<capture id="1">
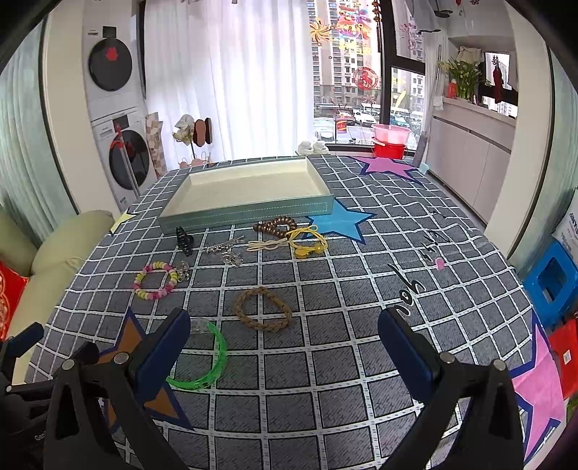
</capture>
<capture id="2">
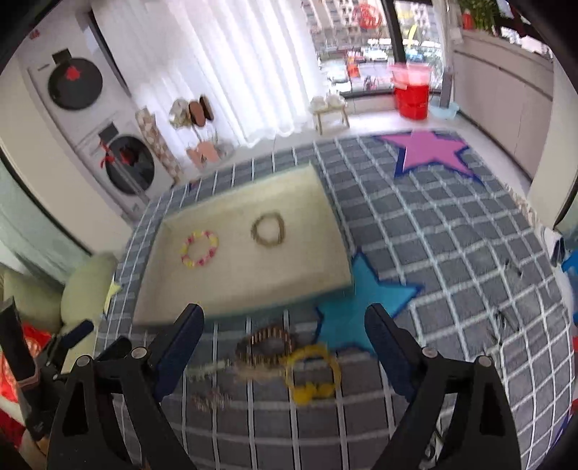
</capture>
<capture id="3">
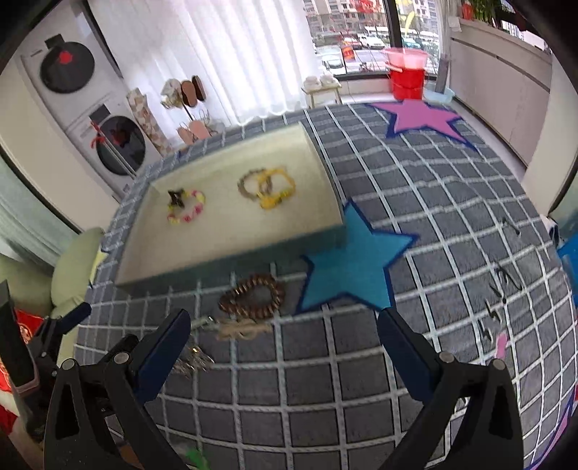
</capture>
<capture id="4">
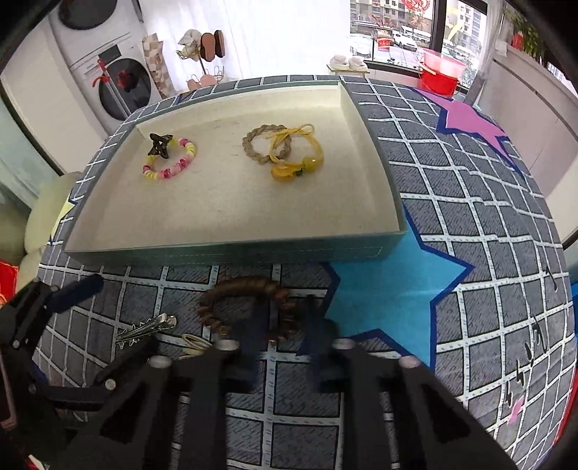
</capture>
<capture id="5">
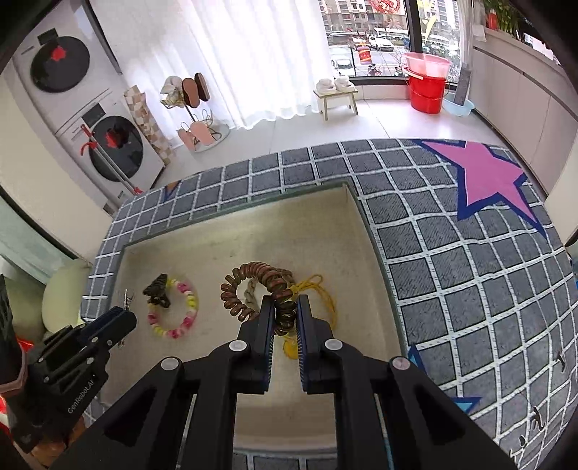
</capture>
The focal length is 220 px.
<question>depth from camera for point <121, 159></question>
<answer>4 ft</answer>
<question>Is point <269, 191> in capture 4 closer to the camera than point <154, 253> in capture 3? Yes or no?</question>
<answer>Yes</answer>
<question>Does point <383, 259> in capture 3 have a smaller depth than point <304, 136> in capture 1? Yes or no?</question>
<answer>Yes</answer>
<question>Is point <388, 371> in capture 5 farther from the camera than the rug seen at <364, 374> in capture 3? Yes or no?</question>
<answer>No</answer>
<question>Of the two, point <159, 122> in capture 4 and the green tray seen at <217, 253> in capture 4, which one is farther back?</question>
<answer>Point <159, 122> in capture 4</answer>
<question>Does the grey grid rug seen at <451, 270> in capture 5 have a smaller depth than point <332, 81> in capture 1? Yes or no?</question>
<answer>Yes</answer>
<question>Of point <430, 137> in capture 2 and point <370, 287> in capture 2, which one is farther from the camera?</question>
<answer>Point <430, 137> in capture 2</answer>
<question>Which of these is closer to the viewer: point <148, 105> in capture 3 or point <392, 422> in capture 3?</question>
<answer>Point <392, 422> in capture 3</answer>
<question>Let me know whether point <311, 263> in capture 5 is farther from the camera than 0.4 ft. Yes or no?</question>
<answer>Yes</answer>
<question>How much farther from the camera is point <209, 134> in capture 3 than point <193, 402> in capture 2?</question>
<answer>5 ft</answer>
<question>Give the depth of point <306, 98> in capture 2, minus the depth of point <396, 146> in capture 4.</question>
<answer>4 ft</answer>
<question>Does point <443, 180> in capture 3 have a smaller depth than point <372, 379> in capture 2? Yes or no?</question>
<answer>No</answer>
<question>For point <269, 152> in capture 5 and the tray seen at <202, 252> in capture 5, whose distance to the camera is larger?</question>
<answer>Point <269, 152> in capture 5</answer>
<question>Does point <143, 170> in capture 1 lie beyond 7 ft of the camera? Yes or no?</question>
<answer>No</answer>
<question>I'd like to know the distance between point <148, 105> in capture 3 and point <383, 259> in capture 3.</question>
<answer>7 ft</answer>
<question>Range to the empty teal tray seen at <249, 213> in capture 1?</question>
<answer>1 ft</answer>
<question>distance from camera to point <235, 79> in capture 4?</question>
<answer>5 ft</answer>
